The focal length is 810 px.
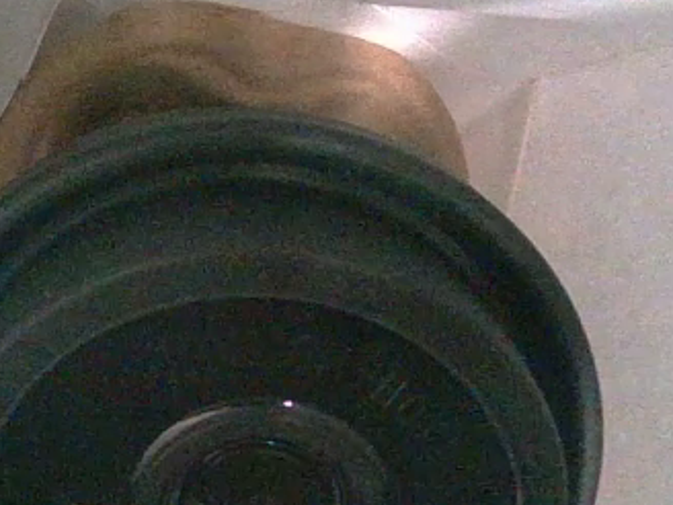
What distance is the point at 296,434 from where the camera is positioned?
0.09 metres

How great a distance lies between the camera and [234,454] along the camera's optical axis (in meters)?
0.09

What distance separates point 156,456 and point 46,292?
0.02 metres

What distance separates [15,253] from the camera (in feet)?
0.30

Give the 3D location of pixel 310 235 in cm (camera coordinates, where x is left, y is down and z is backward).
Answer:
(0.3, -0.2, -8.2)

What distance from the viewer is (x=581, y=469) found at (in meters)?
0.11

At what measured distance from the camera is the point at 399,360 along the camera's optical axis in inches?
3.37

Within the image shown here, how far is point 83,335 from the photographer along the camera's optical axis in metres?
0.08

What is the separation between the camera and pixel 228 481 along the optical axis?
8.6cm

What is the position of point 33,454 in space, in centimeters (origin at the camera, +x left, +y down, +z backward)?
(3.2, 2.2, -8.1)

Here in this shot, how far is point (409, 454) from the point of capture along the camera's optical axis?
8.9 centimetres

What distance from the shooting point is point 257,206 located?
0.284ft

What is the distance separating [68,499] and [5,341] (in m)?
0.02

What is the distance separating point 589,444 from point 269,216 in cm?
5.3

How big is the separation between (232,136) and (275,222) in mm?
13

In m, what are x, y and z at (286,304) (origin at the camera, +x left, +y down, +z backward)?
(0.005, 0.005, -0.082)

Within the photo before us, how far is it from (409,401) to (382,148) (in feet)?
0.09

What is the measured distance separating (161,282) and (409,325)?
0.082ft
